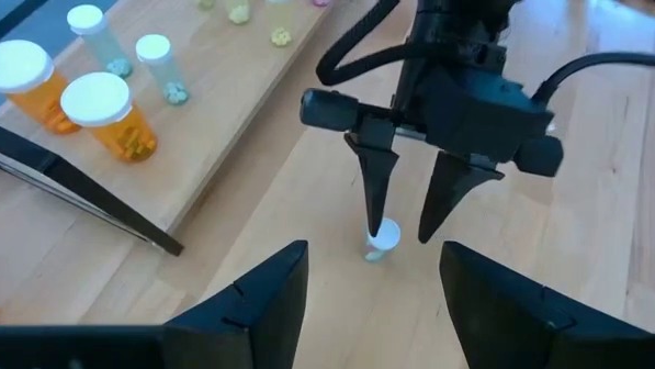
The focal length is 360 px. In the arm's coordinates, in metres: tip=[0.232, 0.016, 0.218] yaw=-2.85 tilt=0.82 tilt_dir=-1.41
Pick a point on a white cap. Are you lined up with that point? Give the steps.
White cap: pixel (21, 64)
Spot straight below the gripper: (317, 336)
Error right in the image ≈ -0.233 m
Error up in the image ≈ 0.172 m
Image right, in the arm's axes = (cos(yaw), sin(yaw)) = (cos(-2.85), sin(-2.85)) = (-0.958, -0.287)
Image up, in the arm's axes = (-sin(yaw), cos(yaw)) = (0.287, -0.958)
Move = error right × image right + error up × image up = -0.233 × (-0.958, -0.287) + 0.172 × (0.287, -0.958) = (0.273, -0.098) m
New position = tip + move = (0.232, 0.016) + (0.273, -0.098) = (0.505, -0.082) m
Distance to move = √(0.273² + (-0.098)²) = 0.290 m
Lined up (within 0.02 m)? 0.290 ≥ 0.02, so no
